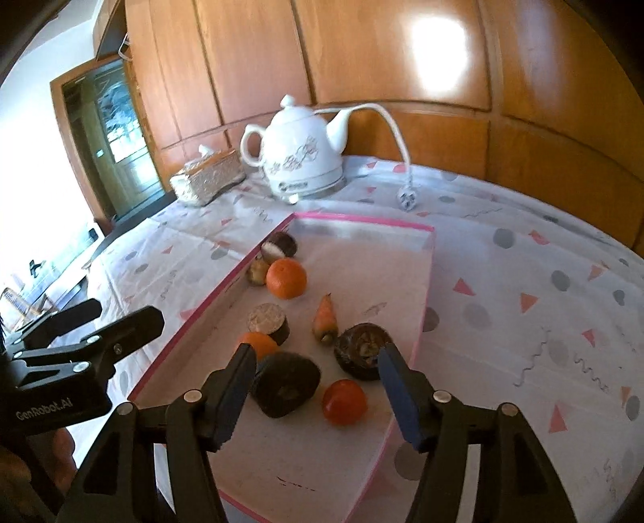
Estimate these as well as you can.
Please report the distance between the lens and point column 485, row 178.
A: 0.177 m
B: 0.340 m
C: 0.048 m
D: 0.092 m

B: 0.340 m

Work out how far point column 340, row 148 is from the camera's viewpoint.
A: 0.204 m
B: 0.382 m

B: 0.382 m

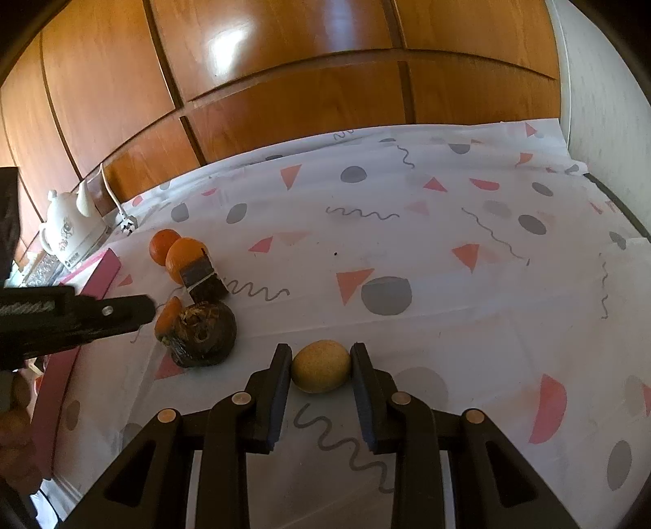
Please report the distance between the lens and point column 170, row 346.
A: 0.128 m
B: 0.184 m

A: 0.128 m

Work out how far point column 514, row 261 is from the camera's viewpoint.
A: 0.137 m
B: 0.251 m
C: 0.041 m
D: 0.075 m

A: 0.137 m

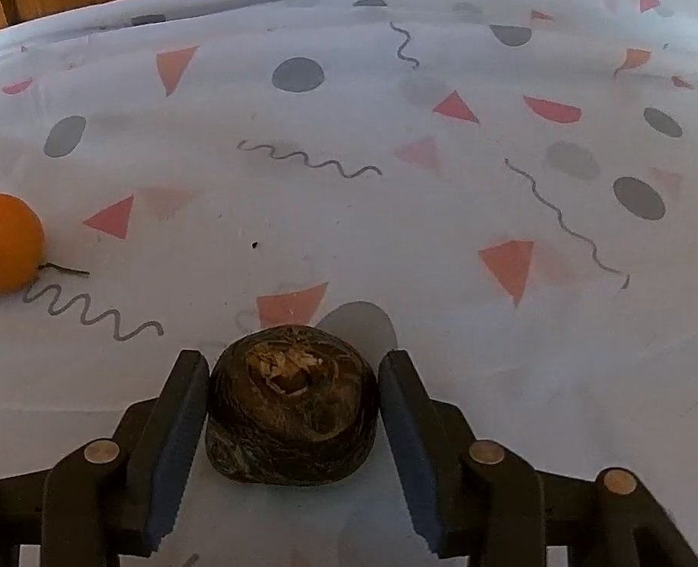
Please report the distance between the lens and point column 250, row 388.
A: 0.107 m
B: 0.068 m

A: 0.107 m

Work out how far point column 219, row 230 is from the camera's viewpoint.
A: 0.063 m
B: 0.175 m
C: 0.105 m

B: 0.175 m

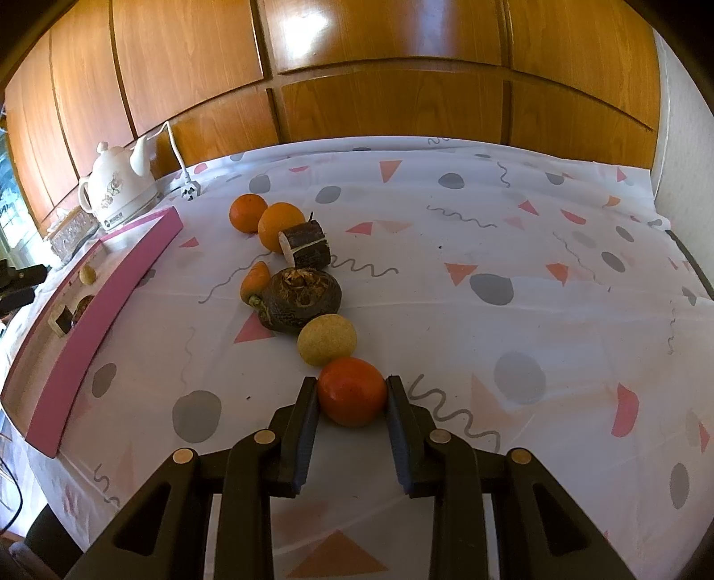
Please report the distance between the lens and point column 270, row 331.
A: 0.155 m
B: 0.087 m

A: 0.155 m

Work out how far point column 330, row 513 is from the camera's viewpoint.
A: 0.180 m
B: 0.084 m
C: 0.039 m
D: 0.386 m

B: 0.084 m

